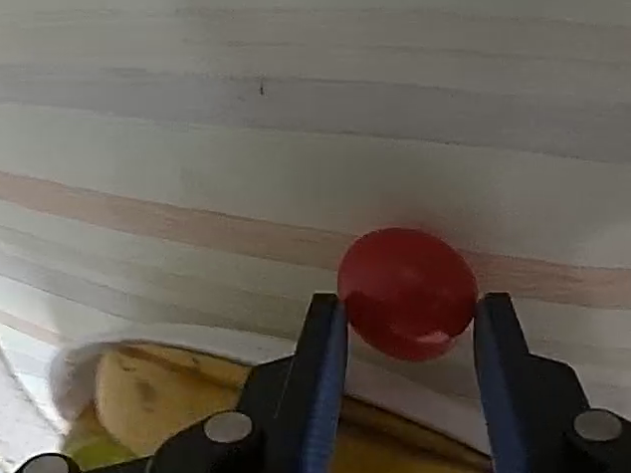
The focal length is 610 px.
[request] Find the true width of the small red round fruit at x=407, y=292. I need it in centimeters. Format: JSON
[reply] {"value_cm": 3.0}
[request] Estimate how far from the lens the small red round fruit at x=407, y=292 is. I need it in centimeters. Format: JSON
[reply] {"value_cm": 12.0}
